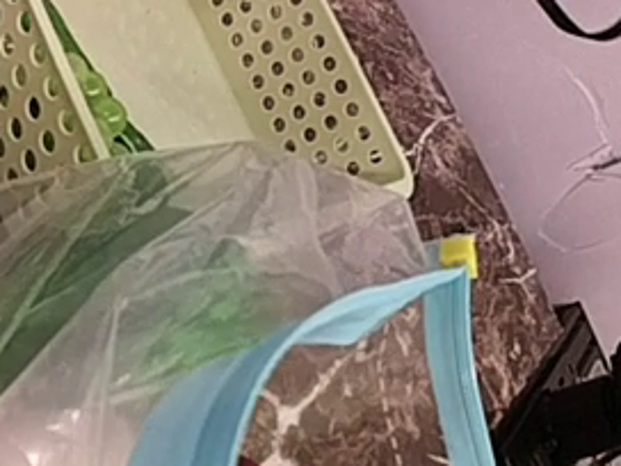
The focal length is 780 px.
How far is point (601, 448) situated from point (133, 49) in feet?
1.487

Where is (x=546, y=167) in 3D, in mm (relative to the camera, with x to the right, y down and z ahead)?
(243, -71, 786)

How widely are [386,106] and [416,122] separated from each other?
0.152 feet

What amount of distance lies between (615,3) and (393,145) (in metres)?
0.415

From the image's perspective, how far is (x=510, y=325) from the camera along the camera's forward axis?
25.62 inches

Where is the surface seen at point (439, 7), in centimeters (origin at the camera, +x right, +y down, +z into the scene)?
(13.3, -23.9, 80.0)

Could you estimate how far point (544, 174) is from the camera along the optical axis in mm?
790

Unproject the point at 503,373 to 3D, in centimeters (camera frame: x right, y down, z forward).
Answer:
(15.4, 11.0, 60.4)

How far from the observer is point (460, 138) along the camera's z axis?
725mm

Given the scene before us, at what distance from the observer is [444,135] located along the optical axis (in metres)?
0.699

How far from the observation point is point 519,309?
0.679 m

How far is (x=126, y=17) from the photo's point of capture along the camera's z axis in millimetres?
429

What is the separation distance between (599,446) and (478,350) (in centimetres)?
12.6

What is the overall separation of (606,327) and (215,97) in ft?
1.746

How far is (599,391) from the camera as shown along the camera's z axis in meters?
0.582

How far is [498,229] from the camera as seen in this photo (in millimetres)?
709

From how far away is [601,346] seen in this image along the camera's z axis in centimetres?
80.5
